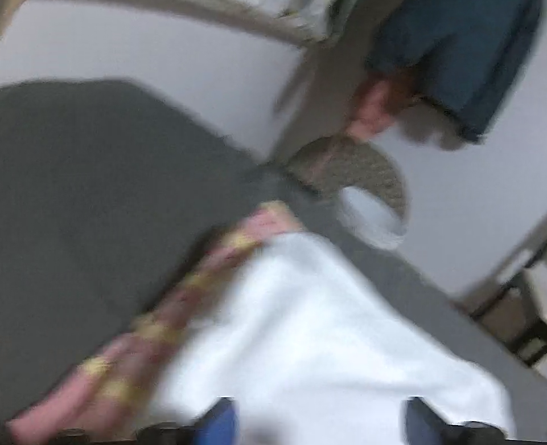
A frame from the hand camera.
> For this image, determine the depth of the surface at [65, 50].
About 45.4 cm
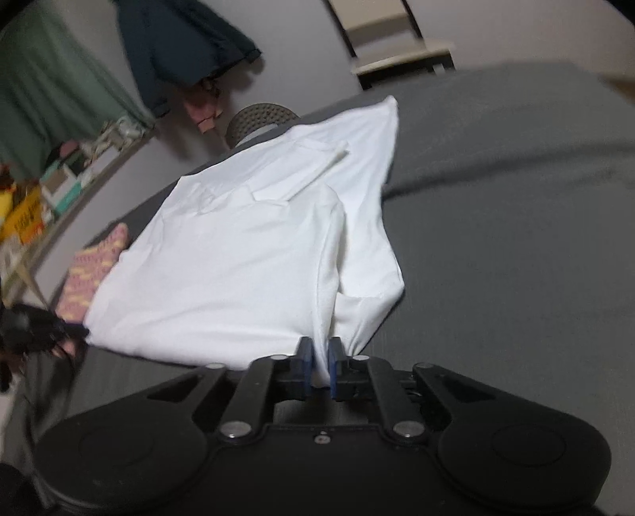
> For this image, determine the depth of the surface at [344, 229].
About 20.4 cm
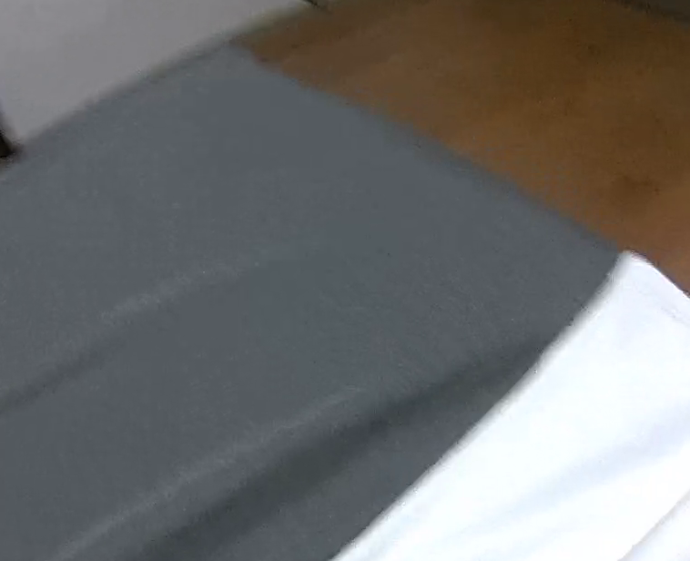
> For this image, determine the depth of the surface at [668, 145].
About 122.1 cm
